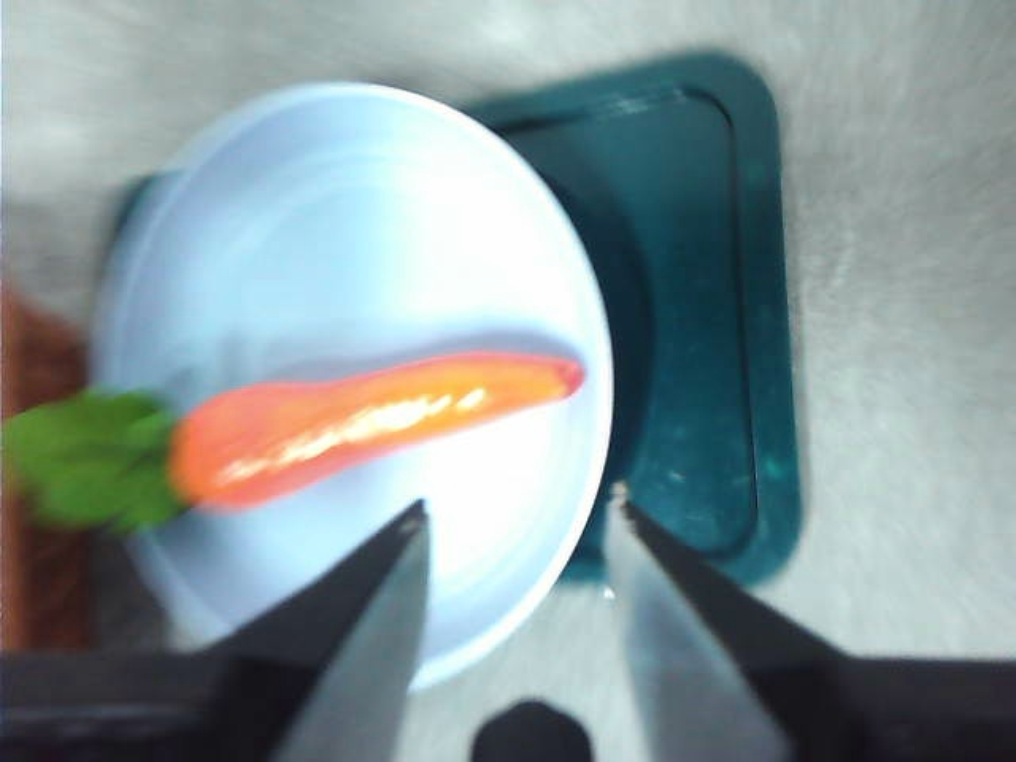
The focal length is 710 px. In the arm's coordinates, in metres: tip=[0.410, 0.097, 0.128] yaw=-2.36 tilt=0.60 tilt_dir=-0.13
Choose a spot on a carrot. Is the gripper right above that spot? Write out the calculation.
Carrot: at (365, 421)
Spot straight below the gripper: (654, 504)
Error right in the image ≈ -0.084 m
Error up in the image ≈ 0.025 m
Image right, in the arm's axes = (cos(yaw), sin(yaw)) = (cos(-2.36), sin(-2.36)) = (-0.710, -0.704)
Image up, in the arm's axes = (-sin(yaw), cos(yaw)) = (0.704, -0.710)
Move = error right · image right + error up · image up = -0.084 · (-0.710, -0.704) + 0.025 · (0.704, -0.710) = (0.077, 0.041) m
Goal = tip + move = (0.410, 0.097) + (0.077, 0.041) = (0.487, 0.138) m
Distance to move = √(0.077² + 0.041²) = 0.087 m
Lined up (within 0.02 m)? 0.087 ≥ 0.02, so no
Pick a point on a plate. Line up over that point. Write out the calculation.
Plate: at (318, 207)
Spot straight below the gripper: (654, 504)
Error right in the image ≈ -0.116 m
Error up in the image ≈ 0.101 m
Image right, in the arm's axes = (cos(yaw), sin(yaw)) = (cos(-2.36), sin(-2.36)) = (-0.710, -0.704)
Image up, in the arm's axes = (-sin(yaw), cos(yaw)) = (0.704, -0.710)
Move = error right · image right + error up · image up = -0.116 · (-0.710, -0.704) + 0.101 · (0.704, -0.710) = (0.153, 0.010) m
Goal = tip + move = (0.410, 0.097) + (0.153, 0.010) = (0.563, 0.107) m
Distance to move = √(0.153² + 0.010²) = 0.153 m
Lined up already (within 0.02 m)? 0.153 ≥ 0.02, so no
